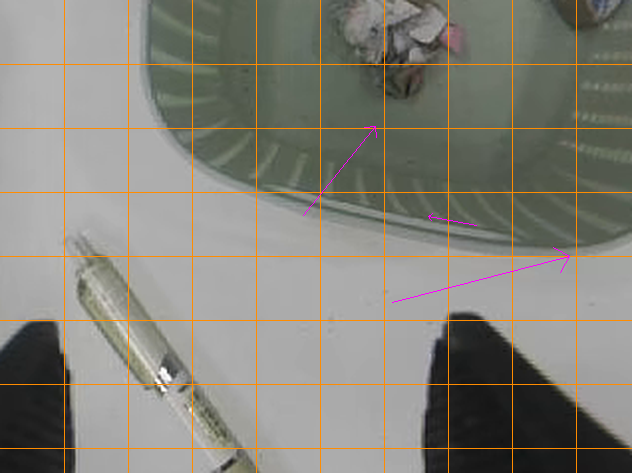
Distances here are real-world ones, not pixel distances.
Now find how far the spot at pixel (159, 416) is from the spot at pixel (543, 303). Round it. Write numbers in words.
Fourteen centimetres.

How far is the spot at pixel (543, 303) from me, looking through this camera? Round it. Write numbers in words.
Thirty-five centimetres.

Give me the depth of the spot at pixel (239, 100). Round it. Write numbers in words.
Thirty-three centimetres.

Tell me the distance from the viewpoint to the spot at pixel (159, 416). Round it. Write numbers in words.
Thirty-five centimetres.

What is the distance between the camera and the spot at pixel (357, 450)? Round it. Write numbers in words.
Thirty-five centimetres.

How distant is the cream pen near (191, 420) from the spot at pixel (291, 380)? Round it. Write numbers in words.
Four centimetres.

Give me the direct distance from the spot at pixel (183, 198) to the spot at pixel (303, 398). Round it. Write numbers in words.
Eight centimetres.

